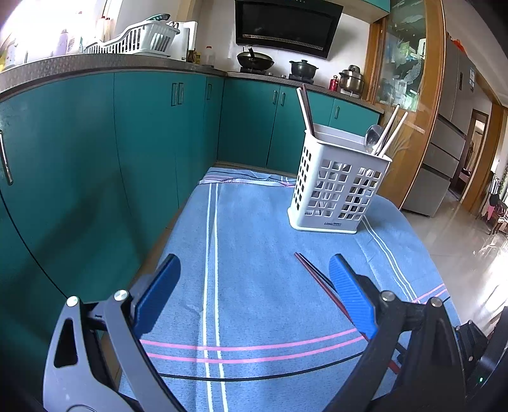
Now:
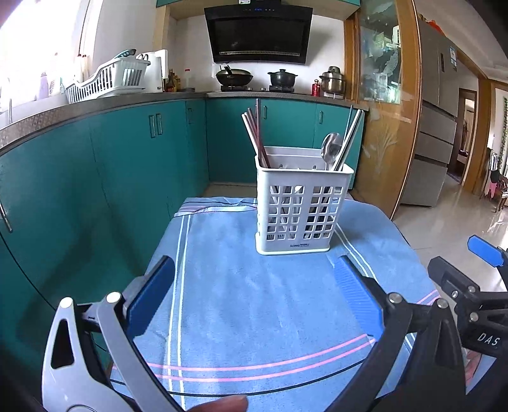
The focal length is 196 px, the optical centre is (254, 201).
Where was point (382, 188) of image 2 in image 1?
[388, 189]
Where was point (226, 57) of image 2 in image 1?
[249, 40]
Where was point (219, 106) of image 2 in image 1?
[237, 87]
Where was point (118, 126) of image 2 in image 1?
[142, 88]
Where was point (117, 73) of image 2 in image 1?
[147, 36]
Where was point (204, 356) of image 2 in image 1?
[247, 333]
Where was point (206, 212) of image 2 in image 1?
[234, 183]
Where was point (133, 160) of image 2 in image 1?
[151, 125]
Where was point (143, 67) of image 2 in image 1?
[172, 34]
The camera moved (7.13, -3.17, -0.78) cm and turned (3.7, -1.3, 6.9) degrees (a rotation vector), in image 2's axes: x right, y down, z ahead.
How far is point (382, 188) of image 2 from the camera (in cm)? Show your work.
Match in image 1: (388, 189)
Lens distortion: too large to triangulate
Depth ≈ 110.2 cm
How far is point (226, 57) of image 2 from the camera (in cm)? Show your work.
Match in image 1: (249, 40)
Lens distortion: too large to triangulate
Depth ≈ 145.6 cm
